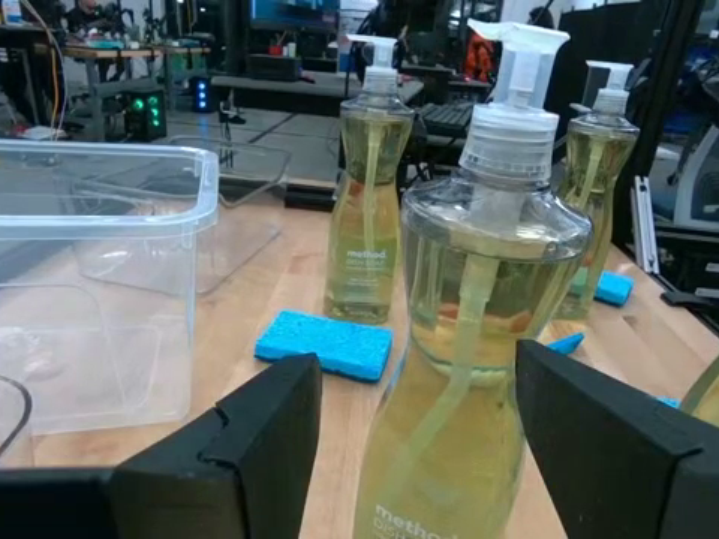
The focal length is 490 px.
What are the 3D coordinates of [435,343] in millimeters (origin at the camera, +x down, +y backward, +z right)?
(25, -160, 25)

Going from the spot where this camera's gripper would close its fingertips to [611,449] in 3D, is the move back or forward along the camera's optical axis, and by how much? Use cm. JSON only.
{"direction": "back", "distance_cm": 4.0}

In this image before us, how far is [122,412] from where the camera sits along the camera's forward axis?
0.312 metres

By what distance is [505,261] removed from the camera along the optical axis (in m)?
0.139

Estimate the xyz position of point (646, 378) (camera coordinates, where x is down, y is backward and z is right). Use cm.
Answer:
(9.5, -41.6, 25.1)

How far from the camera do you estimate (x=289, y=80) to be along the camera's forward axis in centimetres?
118.0

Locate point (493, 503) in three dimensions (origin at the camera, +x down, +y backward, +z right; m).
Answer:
(0.083, -0.170, 0.048)

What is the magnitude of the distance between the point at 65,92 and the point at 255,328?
4.740 meters

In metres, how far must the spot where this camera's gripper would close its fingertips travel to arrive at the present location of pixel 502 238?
0.049

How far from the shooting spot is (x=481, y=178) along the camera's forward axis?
0.144 metres

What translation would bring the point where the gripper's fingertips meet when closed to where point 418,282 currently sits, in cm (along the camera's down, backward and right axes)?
(-1.6, -4.9, 0.7)

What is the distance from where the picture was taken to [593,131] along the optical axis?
0.442 metres

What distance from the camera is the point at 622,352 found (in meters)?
0.452

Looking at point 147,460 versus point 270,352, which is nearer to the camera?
point 147,460

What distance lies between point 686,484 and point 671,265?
855 mm

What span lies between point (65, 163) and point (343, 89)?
0.884 m

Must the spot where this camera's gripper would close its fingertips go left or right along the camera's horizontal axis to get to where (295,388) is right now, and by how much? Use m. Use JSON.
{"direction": "left", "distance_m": 0.023}

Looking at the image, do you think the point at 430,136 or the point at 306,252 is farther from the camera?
the point at 430,136

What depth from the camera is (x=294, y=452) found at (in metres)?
0.082

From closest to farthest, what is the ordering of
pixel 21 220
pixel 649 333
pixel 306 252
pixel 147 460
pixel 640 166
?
pixel 147 460 < pixel 21 220 < pixel 649 333 < pixel 306 252 < pixel 640 166

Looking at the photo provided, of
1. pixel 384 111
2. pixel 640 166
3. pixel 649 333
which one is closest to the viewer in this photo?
pixel 384 111

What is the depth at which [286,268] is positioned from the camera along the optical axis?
563mm

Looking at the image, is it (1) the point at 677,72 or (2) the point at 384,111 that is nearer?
(2) the point at 384,111

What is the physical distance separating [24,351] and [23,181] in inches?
6.14

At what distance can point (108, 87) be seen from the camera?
442.8cm

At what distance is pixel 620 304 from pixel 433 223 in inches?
19.19

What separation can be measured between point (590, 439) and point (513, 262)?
0.071 m
